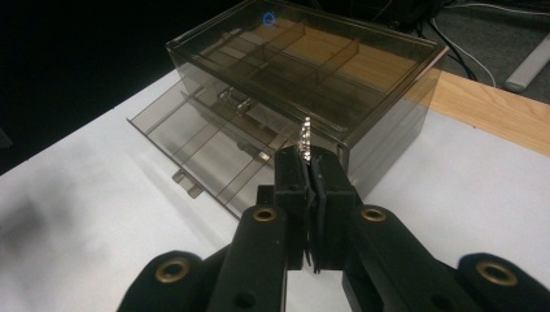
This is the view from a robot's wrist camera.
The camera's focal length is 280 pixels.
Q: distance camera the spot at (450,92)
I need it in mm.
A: The depth of the spot at (450,92) is 358 mm.
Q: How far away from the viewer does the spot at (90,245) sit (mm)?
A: In this image, the depth of the spot at (90,245) is roughly 284 mm.
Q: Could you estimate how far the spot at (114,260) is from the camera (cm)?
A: The z-distance from the camera to the spot at (114,260) is 26.9 cm.
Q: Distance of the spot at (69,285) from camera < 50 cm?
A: yes
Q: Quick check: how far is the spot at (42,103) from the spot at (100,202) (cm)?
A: The distance separating the spot at (42,103) and the spot at (100,202) is roughly 25.7 cm.
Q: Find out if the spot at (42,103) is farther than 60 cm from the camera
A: no
